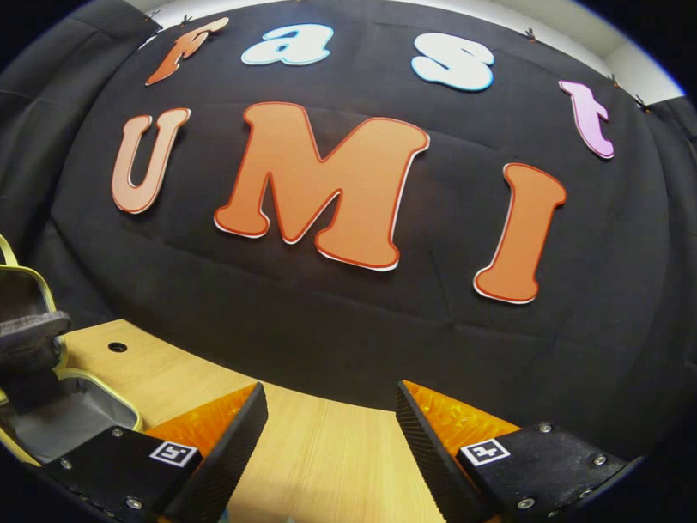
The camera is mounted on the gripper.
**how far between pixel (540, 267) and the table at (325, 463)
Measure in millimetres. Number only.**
574

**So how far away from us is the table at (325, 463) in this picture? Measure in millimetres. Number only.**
366

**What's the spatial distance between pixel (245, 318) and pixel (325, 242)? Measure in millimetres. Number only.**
243

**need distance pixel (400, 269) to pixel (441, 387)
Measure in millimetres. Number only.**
323

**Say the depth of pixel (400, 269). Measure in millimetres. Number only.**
475

